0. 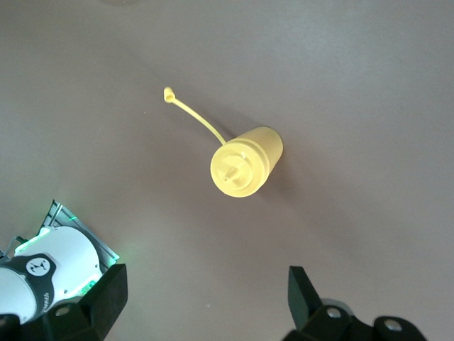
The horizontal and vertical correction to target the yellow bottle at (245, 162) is three centimetres to the right and six centimetres up.
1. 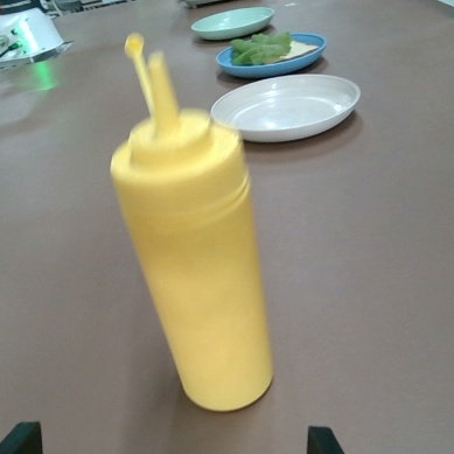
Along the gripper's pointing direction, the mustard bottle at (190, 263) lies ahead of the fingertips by five centimetres.
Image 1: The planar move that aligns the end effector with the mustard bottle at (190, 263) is zero centimetres to the right and six centimetres up.
